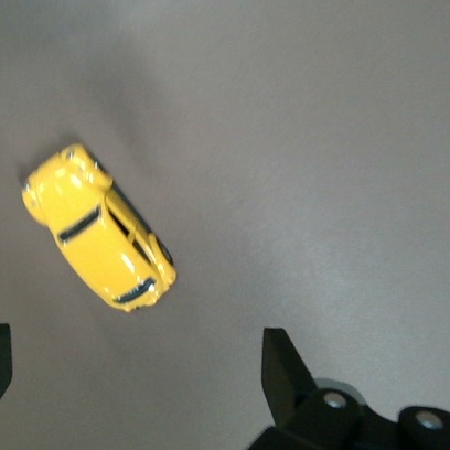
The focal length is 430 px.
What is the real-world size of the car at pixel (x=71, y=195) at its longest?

Probably 4.1in.

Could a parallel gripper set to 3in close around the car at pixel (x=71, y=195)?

Yep.

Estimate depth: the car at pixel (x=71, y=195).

About 9.3in from the camera.

